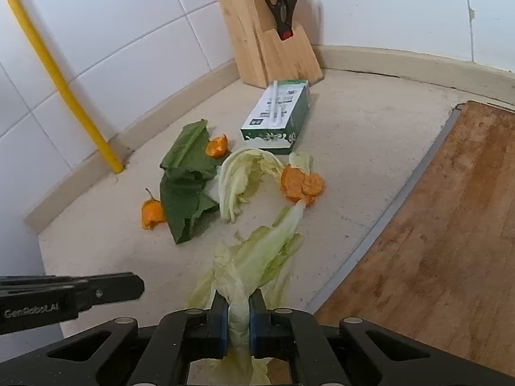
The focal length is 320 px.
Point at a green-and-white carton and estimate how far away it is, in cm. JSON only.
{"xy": [278, 115], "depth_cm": 35.3}
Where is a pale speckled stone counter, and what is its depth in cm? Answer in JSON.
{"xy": [362, 139], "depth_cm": 34.0}
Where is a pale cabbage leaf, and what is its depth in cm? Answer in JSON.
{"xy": [263, 250], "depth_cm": 16.2}
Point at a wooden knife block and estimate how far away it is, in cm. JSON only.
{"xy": [263, 44], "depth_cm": 43.4}
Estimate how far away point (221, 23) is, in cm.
55.1
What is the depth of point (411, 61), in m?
0.37
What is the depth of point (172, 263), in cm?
31.2
